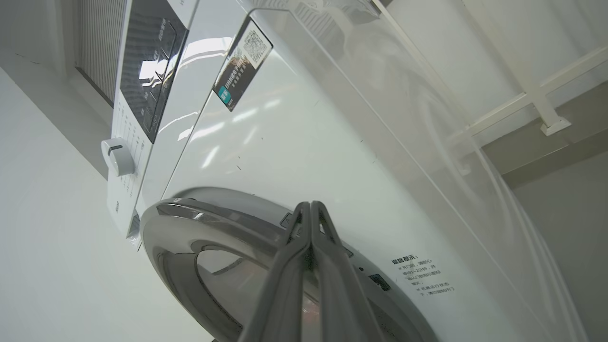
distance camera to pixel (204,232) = 17.7 centimeters
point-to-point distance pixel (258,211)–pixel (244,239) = 2.4 centimeters
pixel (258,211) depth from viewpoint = 17.5 centimeters
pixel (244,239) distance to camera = 15.9 centimeters
